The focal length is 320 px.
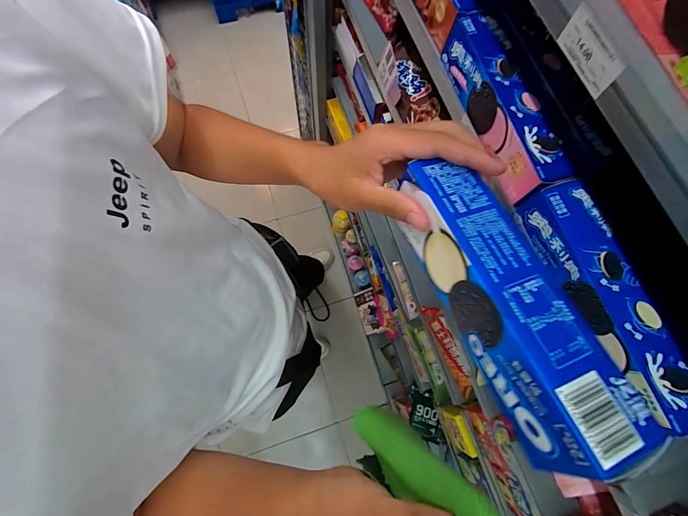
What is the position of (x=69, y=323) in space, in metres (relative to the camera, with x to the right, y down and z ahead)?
(-0.163, 0.039, 0.190)

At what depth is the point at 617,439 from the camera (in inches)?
6.31

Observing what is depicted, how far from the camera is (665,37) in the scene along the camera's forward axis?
0.673 feet

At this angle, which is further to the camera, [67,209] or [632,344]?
[632,344]

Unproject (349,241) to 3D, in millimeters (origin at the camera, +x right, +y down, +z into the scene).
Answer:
(22, -71, 1381)

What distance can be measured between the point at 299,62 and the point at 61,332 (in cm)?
123.4

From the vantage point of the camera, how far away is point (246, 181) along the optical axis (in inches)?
15.56

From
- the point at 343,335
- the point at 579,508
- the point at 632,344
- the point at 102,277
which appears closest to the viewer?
the point at 102,277

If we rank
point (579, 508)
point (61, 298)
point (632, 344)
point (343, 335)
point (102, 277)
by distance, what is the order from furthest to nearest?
point (343, 335)
point (579, 508)
point (632, 344)
point (102, 277)
point (61, 298)

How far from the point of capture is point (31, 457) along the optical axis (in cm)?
16.9

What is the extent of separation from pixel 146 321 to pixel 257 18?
7.774 ft

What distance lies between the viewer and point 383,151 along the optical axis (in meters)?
0.24

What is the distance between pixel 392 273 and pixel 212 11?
211.6cm

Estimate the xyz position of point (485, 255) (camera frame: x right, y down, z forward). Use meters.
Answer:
(0.090, -0.002, 0.203)

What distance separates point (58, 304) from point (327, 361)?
129.8 cm

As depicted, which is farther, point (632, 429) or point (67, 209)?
point (67, 209)

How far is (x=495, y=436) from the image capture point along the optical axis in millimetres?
551

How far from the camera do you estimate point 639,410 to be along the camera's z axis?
169mm

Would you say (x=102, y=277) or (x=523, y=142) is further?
(x=523, y=142)

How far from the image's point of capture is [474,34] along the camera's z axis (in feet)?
1.12

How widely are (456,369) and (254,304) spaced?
0.45m

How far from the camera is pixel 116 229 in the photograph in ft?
0.73

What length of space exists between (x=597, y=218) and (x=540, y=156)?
2.89 inches
